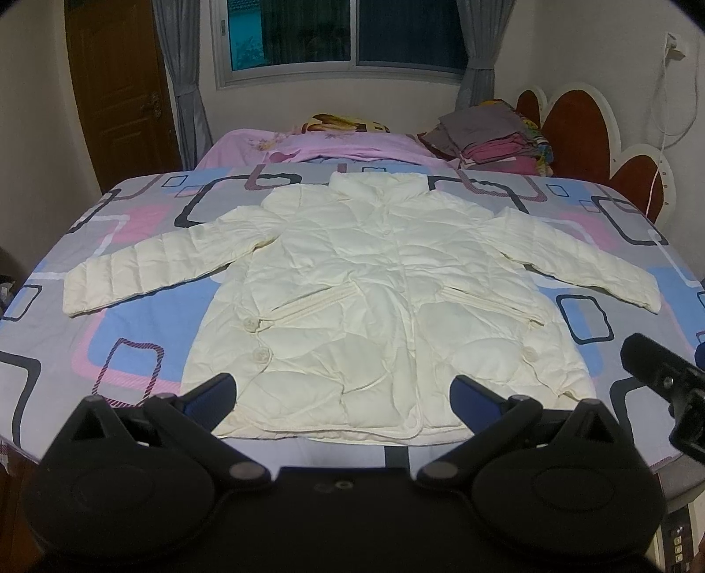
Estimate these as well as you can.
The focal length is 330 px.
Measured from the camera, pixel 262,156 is 1.165 m away.
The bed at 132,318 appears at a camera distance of 0.443 m.
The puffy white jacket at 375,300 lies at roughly 0.427 m from the camera.
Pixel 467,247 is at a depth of 0.548 m.
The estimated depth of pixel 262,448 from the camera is 0.320 m.
